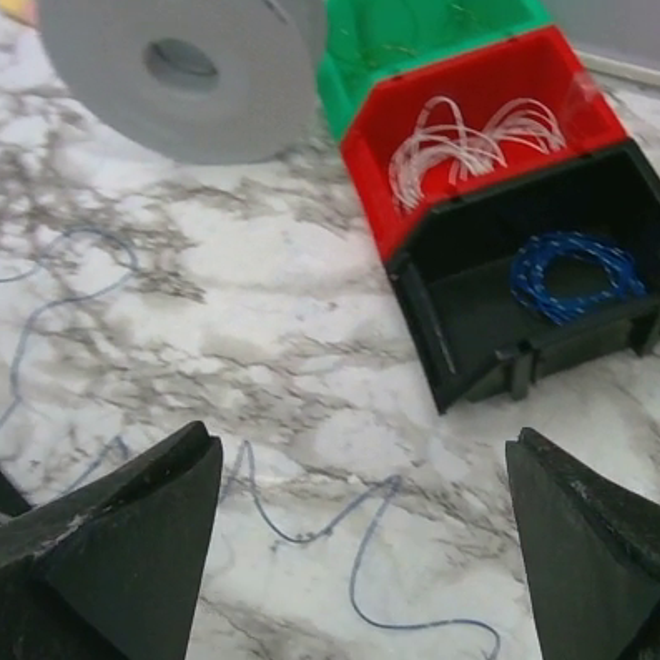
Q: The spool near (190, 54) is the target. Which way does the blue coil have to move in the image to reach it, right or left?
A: Left.
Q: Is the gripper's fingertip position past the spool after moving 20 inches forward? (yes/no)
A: Yes.
